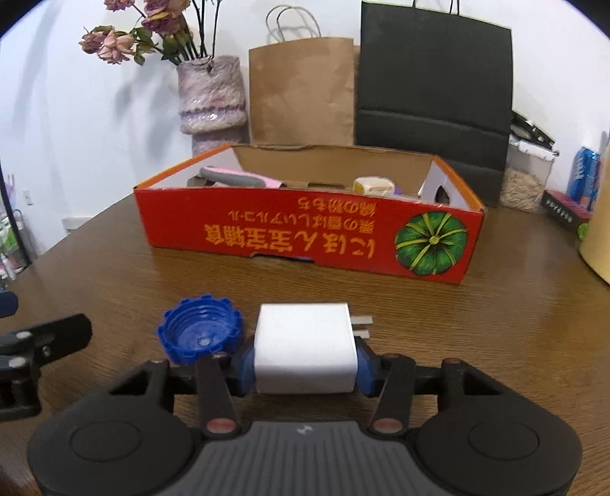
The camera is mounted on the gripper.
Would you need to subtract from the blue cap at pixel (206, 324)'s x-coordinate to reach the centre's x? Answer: no
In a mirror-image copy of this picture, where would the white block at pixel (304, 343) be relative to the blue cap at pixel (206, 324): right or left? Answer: left
